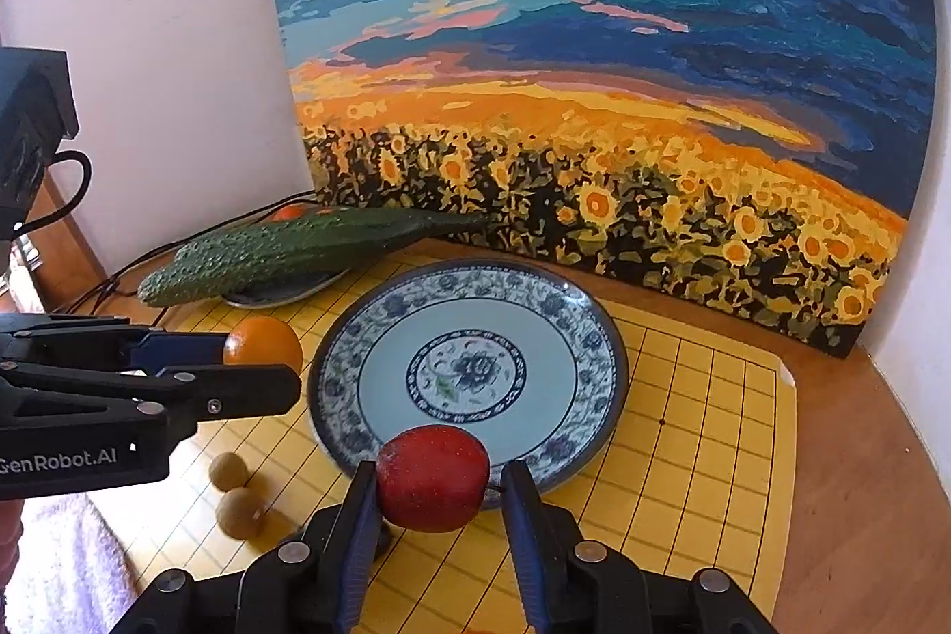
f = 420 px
Prompt: Suppose the camera were aimed squarely at the red fruit near (432,477). Which way, right or left, should it pan to center the orange near (264,343)?
Response: left

Prompt: To put a marker next to the orange near (264,343) on the side farthest from the red fruit near (432,477), should it go on the left or right of the orange near (264,343) in the photo?
Response: left

Prompt: If a ripple spread out evenly in all directions from the camera, which object would it pass first, the orange near (264,343) or the red fruit near (432,477)?
Response: the red fruit

